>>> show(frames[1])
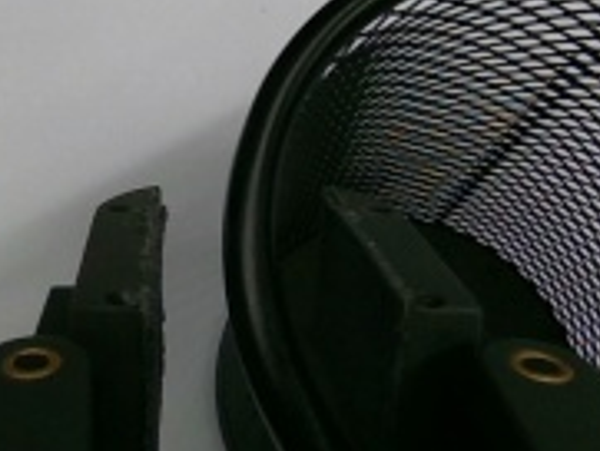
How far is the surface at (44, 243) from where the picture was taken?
0.178 m
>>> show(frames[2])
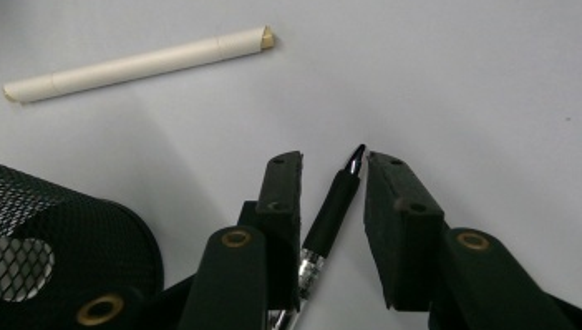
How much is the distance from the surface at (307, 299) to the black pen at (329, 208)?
0.039 m
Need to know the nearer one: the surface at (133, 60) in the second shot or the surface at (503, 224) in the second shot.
The surface at (503, 224) in the second shot
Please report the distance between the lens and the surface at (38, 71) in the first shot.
0.196 m
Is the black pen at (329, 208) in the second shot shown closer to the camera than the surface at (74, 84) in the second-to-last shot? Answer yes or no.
Yes
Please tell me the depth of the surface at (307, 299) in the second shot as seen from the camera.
0.153 m
